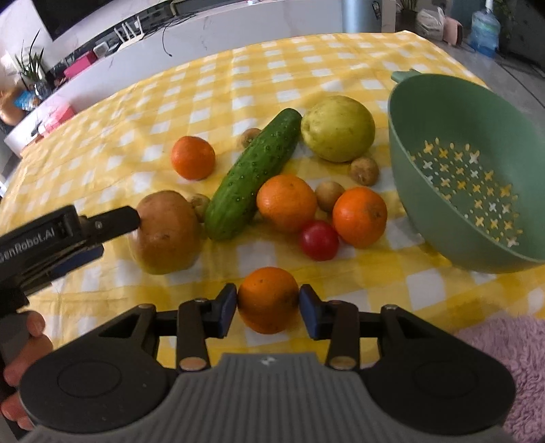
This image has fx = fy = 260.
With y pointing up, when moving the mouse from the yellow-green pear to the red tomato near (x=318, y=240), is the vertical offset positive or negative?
negative
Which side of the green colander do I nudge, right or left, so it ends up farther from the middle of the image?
left
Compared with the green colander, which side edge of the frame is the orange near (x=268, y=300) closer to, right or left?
left
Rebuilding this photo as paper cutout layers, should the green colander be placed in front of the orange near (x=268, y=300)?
no
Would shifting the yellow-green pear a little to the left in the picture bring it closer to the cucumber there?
yes
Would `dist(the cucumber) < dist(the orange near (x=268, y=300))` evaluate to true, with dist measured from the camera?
no
